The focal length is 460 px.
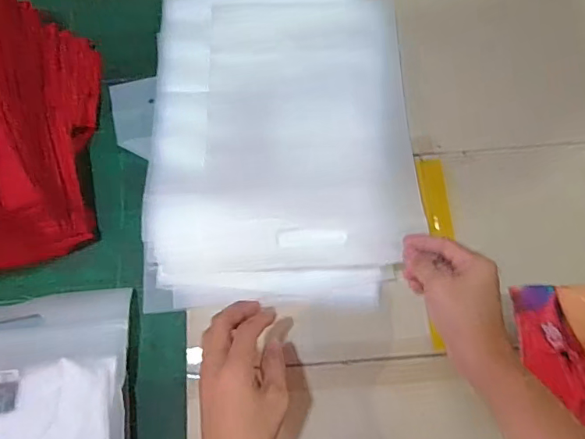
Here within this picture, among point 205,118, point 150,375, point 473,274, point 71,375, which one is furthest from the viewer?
point 205,118

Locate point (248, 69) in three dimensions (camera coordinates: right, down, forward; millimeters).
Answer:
(-58, -199, 597)

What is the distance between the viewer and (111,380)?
476 millimetres

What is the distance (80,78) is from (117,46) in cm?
7.7

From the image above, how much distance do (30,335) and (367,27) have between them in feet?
1.79

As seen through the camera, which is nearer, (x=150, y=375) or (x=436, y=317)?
(x=436, y=317)

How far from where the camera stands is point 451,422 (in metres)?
0.52

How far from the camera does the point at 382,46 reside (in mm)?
599

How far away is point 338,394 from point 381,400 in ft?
0.15

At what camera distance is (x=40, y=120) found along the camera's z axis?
0.47 meters

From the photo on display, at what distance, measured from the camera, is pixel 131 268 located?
1.784 ft

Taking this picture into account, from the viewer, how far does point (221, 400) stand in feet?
1.27

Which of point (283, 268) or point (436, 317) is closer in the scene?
point (436, 317)

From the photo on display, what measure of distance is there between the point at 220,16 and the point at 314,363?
45.7cm

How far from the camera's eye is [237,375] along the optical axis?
393mm

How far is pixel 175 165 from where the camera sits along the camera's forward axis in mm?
545

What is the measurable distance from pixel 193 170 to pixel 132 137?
0.368 feet

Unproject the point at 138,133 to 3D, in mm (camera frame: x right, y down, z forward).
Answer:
(-202, -113, 596)

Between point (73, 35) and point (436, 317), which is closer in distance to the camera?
point (436, 317)

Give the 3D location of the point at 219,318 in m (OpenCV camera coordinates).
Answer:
(-0.069, 0.092, 0.447)

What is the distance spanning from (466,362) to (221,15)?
507mm

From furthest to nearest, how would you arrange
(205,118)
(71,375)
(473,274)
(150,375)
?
1. (205,118)
2. (150,375)
3. (71,375)
4. (473,274)

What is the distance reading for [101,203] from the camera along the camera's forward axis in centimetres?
56.2
